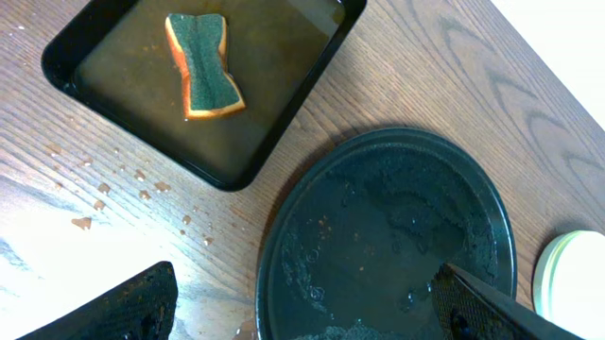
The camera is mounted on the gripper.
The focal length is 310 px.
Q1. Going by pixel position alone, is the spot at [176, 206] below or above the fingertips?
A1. The spot at [176, 206] appears above the fingertips in the picture.

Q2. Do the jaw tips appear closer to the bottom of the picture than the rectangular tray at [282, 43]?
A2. Yes.

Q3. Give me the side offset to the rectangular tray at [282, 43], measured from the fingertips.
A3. Estimate: 2.5 centimetres left.

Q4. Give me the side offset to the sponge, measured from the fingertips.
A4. Estimate: 9.7 centimetres left.

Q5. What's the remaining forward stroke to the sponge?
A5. I'd say 22.9 centimetres.

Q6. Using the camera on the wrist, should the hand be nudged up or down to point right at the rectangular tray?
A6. Go up.

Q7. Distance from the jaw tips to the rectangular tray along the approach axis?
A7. Around 29.0 centimetres to go.

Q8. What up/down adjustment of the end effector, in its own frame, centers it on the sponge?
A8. Approximately 6.2 centimetres up.

